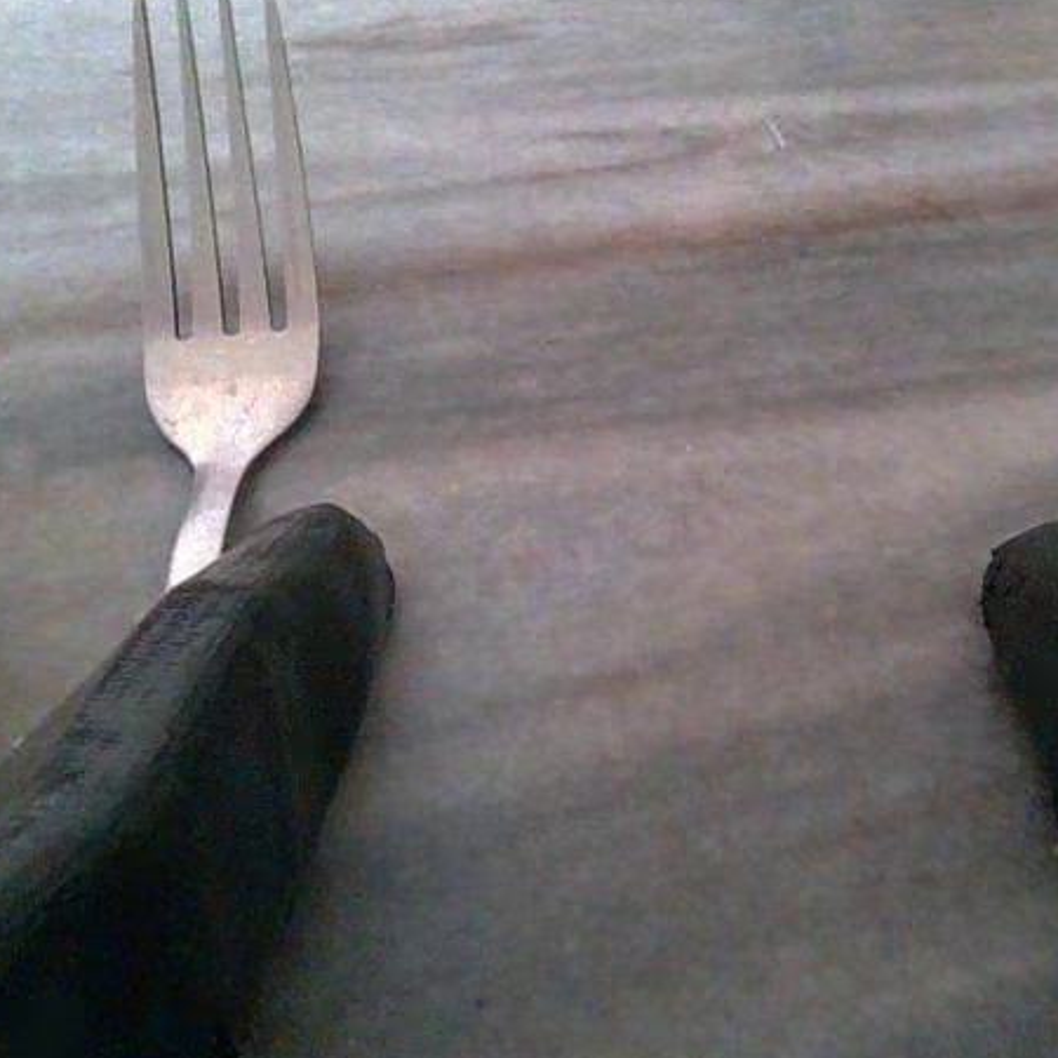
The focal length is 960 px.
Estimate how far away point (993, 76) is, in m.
0.169
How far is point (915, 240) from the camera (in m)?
0.139
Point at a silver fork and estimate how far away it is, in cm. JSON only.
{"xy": [226, 386], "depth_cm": 11.8}
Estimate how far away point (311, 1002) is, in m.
0.076
